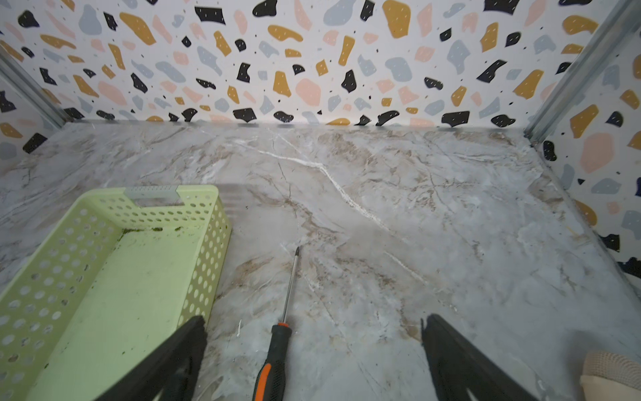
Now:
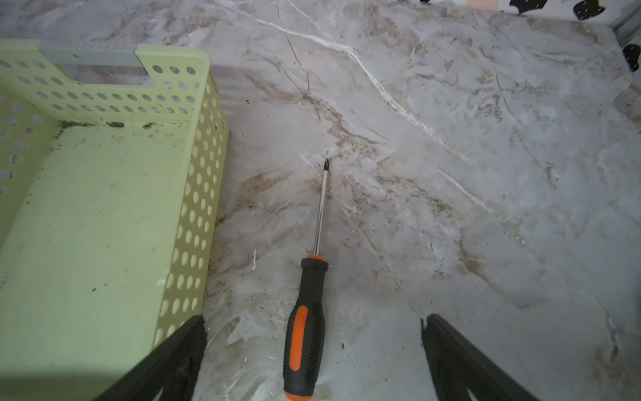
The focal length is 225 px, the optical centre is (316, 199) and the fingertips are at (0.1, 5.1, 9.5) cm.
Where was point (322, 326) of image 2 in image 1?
[282, 382]
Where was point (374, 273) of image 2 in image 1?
[330, 338]
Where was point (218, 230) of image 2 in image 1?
[215, 304]
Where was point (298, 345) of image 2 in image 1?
[260, 395]
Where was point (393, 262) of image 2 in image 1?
[346, 329]
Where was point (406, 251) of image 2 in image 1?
[357, 319]
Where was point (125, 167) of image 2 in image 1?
[158, 259]
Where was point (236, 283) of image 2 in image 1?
[223, 348]
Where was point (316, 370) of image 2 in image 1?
out of view
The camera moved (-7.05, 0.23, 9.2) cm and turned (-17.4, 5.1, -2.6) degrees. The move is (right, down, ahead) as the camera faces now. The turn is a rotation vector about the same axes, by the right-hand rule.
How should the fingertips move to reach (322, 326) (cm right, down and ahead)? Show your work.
Match in image 1: (282, 382)
Lens distortion: small
Without the rotation = (282, 382) rotated by (17.4, -5.1, 2.6) degrees = (263, 289)
Disparity in x = 263 - 322 = -59 px
Pixels from centre = 263 - 316 = -53 px
Depth = (focal length · move right - pixels from centre · move ahead) / disparity = (225 · (-7.05) - (-53) · 9.2) / (-59) = (-1586.25 - (-487.6)) / (-59) = -1098.65 / (-59) = 18.6 cm
Right of the camera ≈ 0.6 cm
Down from the camera ≈ 9.8 cm
Offset = (right, down, depth) - fingertips = (0.6, 9.8, 18.6) - (0.1, 5.1, 9.5) = (0.5, 4.7, 9.1) cm
Would closing now pinch that exact spot? no
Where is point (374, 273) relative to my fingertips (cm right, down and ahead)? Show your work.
Match in image 1: (330, 338)
Lens distortion: small
Without the rotation = (330, 338) rotated by (17.4, -5.1, 2.6) degrees = (305, 256)
Disparity in x = 305 - 374 = -69 px
Pixels from centre = 305 - 316 = -11 px
Depth = (focal length · move right - pixels from centre · move ahead) / disparity = (225 · (-7.05) - (-11) · 9.2) / (-69) = (-1586.25 - (-101.2)) / (-69) = -1485.05 / (-69) = 21.5 cm
Right of the camera ≈ 5.6 cm
Down from the camera ≈ 6.6 cm
Offset = (right, down, depth) - fingertips = (5.6, 6.6, 21.5) - (0.1, 5.1, 9.5) = (5.5, 1.5, 12.0) cm
Would closing now pinch that exact spot? no
